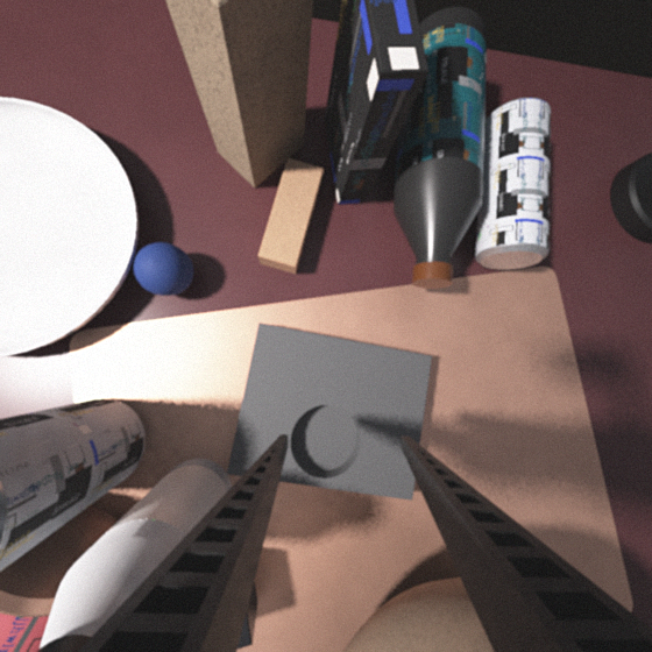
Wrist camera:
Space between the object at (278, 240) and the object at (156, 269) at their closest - 5 centimeters
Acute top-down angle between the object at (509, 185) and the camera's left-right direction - 84°
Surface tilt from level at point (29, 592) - 89°
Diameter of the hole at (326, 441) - 5 centimeters
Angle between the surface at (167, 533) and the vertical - 0°
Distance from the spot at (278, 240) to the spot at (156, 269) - 9 centimeters
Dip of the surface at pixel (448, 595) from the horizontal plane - 75°
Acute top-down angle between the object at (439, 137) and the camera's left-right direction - 85°
